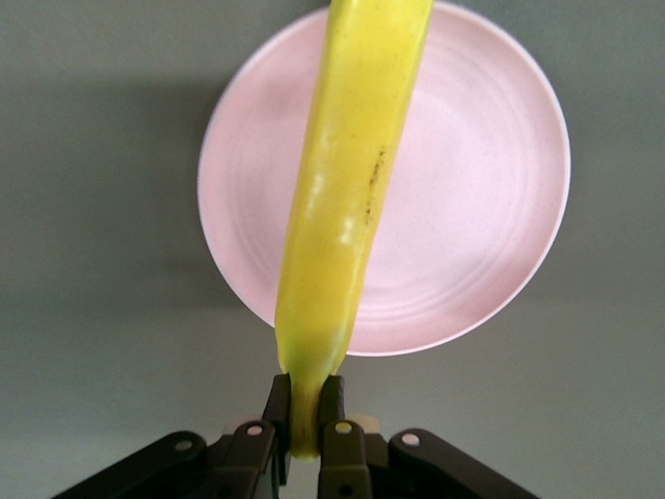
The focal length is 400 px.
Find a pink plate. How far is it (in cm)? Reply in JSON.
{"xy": [479, 191], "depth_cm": 22.9}
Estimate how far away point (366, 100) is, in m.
0.131
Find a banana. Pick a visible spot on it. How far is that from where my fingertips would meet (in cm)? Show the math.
Where the fingertips would meet: at (308, 397), depth ≈ 16.4 cm
Banana: at (375, 36), depth ≈ 12.8 cm
Forward = object depth - fingertip depth = 12.8 - 16.4 = -3.6 cm
Right of the fingertips ≈ 2.4 cm
Down from the fingertips ≈ -12.8 cm
Straight-line distance = √(forward² + right² + down²) = √((-3.6)² + 2.4² + (-12.8)²) = 13.5 cm
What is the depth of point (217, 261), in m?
0.233
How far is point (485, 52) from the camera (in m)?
0.190
